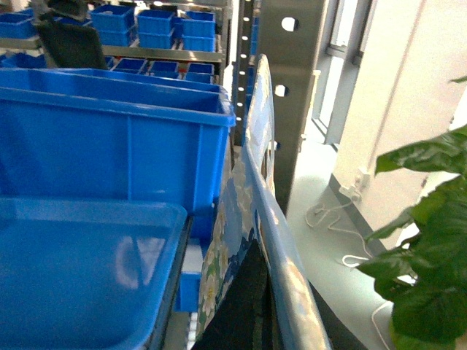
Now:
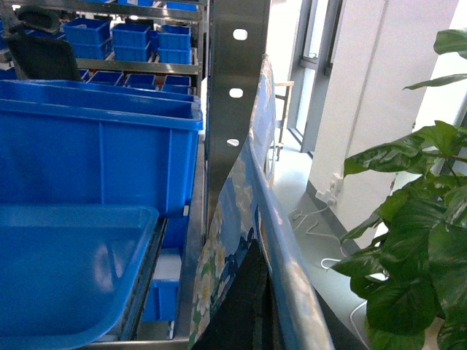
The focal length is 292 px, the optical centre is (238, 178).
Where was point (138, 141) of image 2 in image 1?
[167, 137]
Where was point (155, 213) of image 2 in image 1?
[182, 211]
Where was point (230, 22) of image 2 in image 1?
[283, 10]
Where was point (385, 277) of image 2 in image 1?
[412, 279]
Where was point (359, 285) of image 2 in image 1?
[384, 286]
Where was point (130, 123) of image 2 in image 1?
[159, 117]
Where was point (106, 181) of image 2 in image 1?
[133, 176]
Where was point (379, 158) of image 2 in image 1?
[416, 156]
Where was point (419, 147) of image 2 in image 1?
[462, 146]
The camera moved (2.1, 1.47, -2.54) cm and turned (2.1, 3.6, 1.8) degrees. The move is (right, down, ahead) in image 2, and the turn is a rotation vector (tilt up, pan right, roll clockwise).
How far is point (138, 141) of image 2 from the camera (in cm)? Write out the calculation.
Same point in image 1: (167, 137)
Lens distortion: small
Corrected for the turn = (167, 137) rotated by (-2.1, -3.6, -1.8) degrees = (146, 150)
Shift in y = 150 - 141 = 9 px, too small to triangulate
Estimated depth ≈ 43.7 cm
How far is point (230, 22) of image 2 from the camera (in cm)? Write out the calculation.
Same point in image 1: (283, 10)
Lens distortion: small
Corrected for the turn = (283, 10) rotated by (-2.1, -3.6, -1.8) degrees = (259, 24)
Shift in x = 259 - 230 = 29 px
Pixels from centre = 259 - 238 = 21 px
Depth = (focal length · move right - pixels from centre · move ahead) / shift = (292 · 2.1 - 21 · (-2.54)) / 29 = (613.2 - (-53.34)) / 29 = 666.54 / 29 = 23.0 cm
